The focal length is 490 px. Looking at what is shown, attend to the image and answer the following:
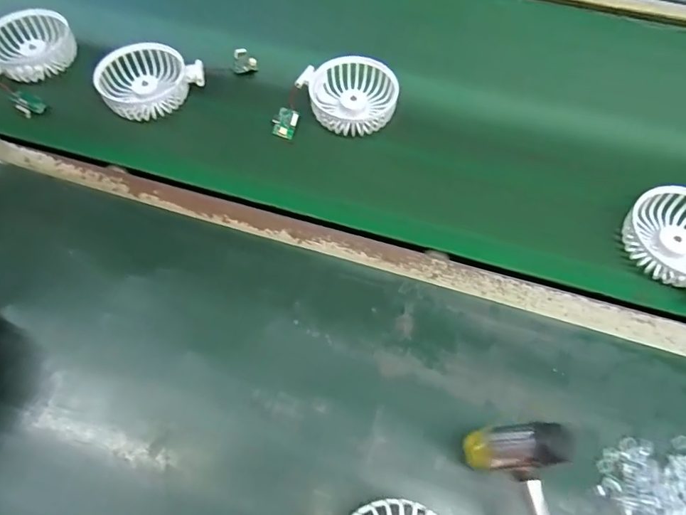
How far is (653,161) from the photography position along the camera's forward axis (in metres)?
0.545

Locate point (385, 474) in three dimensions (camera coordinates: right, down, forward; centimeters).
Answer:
(3.0, 15.2, 34.1)

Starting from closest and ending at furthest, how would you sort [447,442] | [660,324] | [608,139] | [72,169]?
[447,442]
[660,324]
[72,169]
[608,139]

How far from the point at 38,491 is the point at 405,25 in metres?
0.587

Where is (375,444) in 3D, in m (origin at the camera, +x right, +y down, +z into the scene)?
(0.024, 0.134, 0.349)

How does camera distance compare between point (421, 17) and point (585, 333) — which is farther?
point (421, 17)

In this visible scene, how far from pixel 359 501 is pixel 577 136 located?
1.573ft

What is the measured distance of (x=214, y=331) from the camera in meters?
0.390

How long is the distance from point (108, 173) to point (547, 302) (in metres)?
0.418

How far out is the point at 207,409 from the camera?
0.361 metres

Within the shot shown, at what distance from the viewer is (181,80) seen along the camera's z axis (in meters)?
0.490

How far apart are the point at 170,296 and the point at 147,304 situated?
19 millimetres

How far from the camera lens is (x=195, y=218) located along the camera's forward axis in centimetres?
42.1

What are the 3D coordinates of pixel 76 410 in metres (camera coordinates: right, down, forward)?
(-0.199, 0.114, 0.363)

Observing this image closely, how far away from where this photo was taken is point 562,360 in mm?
374

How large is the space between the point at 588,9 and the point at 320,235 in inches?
18.05

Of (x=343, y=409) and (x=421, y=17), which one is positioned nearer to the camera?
(x=343, y=409)

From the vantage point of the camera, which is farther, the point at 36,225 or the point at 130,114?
the point at 130,114

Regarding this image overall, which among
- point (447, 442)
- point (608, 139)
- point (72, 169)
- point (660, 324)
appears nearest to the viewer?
point (447, 442)

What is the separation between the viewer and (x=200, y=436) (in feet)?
1.153

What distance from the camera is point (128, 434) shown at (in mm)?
354

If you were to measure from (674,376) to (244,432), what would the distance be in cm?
32.2

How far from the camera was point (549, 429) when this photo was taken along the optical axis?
0.906 ft
